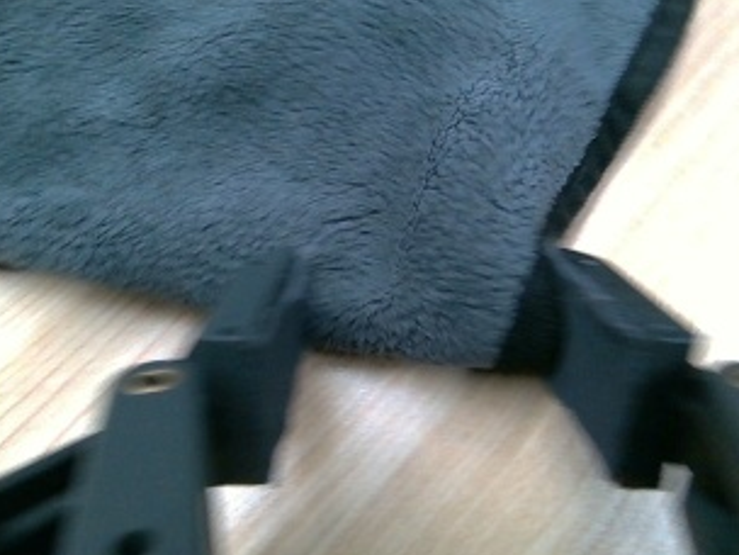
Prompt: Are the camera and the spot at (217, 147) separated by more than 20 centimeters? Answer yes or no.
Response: No

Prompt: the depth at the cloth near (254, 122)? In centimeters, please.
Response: I'd estimate 11.3 centimeters.

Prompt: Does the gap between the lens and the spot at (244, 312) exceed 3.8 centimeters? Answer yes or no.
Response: Yes

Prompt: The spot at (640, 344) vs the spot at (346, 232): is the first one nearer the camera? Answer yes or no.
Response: Yes

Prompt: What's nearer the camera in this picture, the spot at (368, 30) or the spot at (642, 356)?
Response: The spot at (642, 356), by the look of it.

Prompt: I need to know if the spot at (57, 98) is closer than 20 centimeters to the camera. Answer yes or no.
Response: Yes

